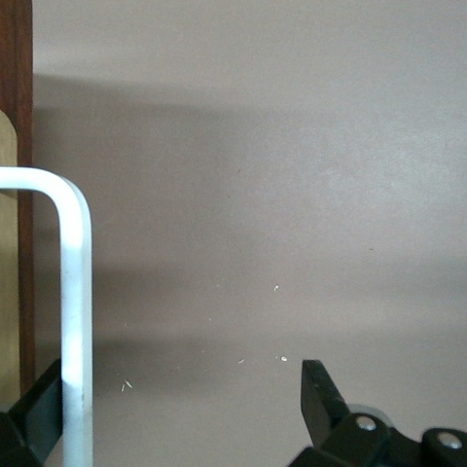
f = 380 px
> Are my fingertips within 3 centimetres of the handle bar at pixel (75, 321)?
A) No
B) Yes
A
